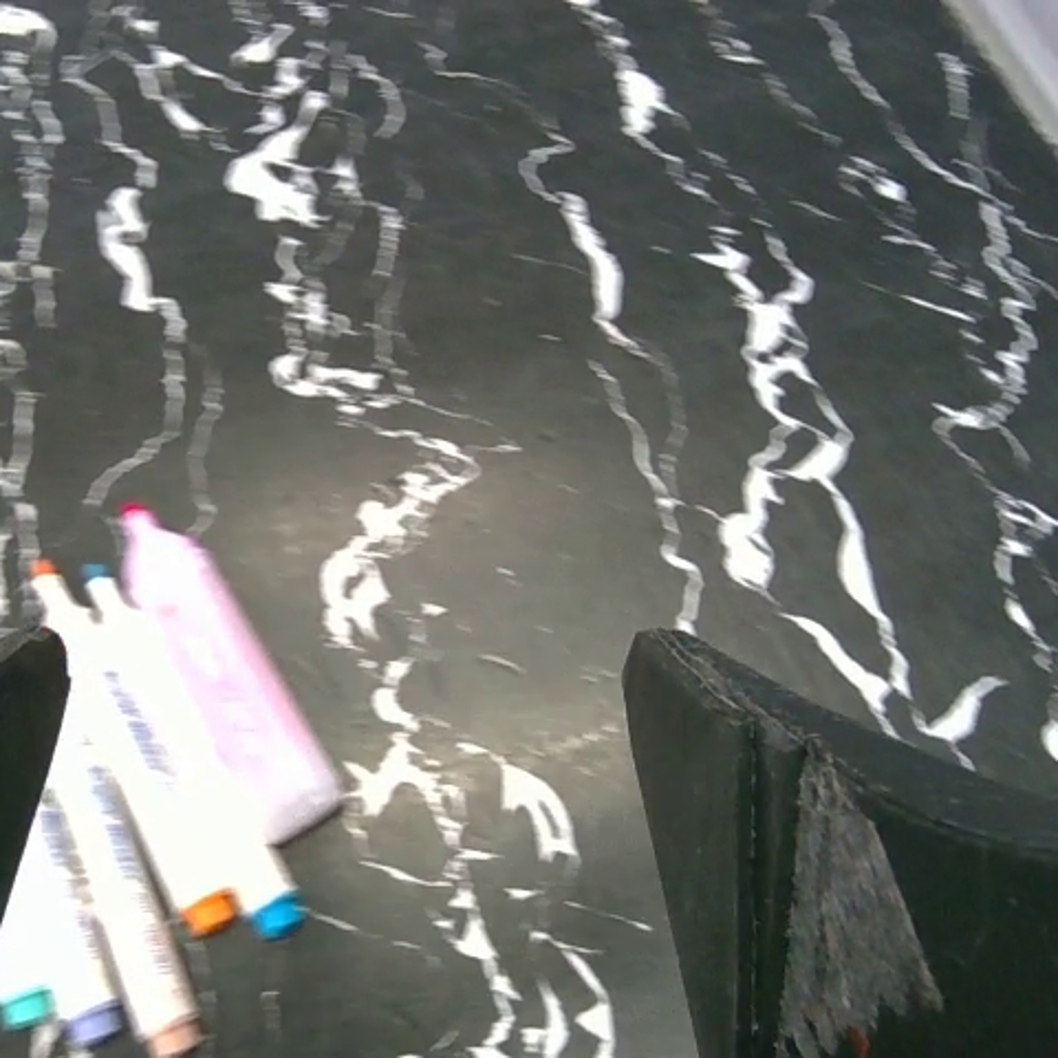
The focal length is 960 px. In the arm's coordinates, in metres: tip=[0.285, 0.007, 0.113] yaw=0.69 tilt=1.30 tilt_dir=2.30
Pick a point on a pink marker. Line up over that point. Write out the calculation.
Pink marker: at (261, 732)
Spot straight below the gripper: (410, 771)
Gap right in the image ≈ -0.036 m
Gap up in the image ≈ 0.009 m
Image right, in the arm's axes = (cos(yaw), sin(yaw)) = (cos(0.69), sin(0.69)) = (0.771, 0.637)
Image up, in the arm's axes = (-sin(yaw), cos(yaw)) = (-0.637, 0.771)
Move = gap right · image right + gap up · image up = -0.036 · (0.771, 0.637) + 0.009 · (-0.637, 0.771) = (-0.033, -0.016) m
Target = tip + move = (0.285, 0.007) + (-0.033, -0.016) = (0.252, -0.009) m
Length of the move = √((-0.033)² + (-0.016)²) = 0.037 m
Lined up to begin with (within 0.02 m)? 0.037 ≥ 0.02, so no
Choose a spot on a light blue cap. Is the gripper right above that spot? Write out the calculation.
Light blue cap: at (20, 1012)
Spot straight below the gripper: (410, 771)
Gap right in the image ≈ -0.092 m
Gap up in the image ≈ -0.055 m
Image right, in the arm's axes = (cos(yaw), sin(yaw)) = (cos(0.69), sin(0.69)) = (0.771, 0.637)
Image up, in the arm's axes = (-sin(yaw), cos(yaw)) = (-0.637, 0.771)
Move = gap right · image right + gap up · image up = -0.092 · (0.771, 0.637) + (-0.055) · (-0.637, 0.771) = (-0.036, -0.101) m
Target = tip + move = (0.285, 0.007) + (-0.036, -0.101) = (0.249, -0.094) m
Length of the move = √((-0.036)² + (-0.101)²) = 0.107 m
Lined up (within 0.02 m)? 0.107 ≥ 0.02, so no
